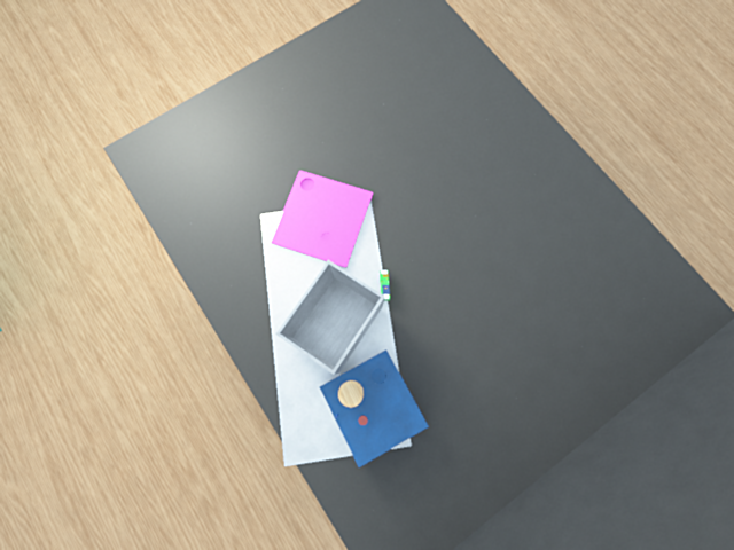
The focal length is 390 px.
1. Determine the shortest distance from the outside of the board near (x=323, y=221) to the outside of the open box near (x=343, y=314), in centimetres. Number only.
3
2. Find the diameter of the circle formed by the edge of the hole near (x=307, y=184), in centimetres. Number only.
4
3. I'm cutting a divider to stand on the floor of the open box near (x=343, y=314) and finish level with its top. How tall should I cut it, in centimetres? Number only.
15
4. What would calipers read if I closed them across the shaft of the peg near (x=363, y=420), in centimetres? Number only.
2
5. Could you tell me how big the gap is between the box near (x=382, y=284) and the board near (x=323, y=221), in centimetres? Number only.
8
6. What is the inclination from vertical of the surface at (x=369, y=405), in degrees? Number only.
90
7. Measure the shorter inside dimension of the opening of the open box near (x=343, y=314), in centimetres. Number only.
14
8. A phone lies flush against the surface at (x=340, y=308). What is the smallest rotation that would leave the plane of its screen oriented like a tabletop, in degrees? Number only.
0
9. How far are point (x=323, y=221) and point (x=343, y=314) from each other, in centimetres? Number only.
25
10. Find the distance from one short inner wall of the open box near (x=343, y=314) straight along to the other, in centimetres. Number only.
18
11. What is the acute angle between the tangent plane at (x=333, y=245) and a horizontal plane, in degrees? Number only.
2
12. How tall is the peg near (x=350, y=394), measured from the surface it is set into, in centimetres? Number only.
3
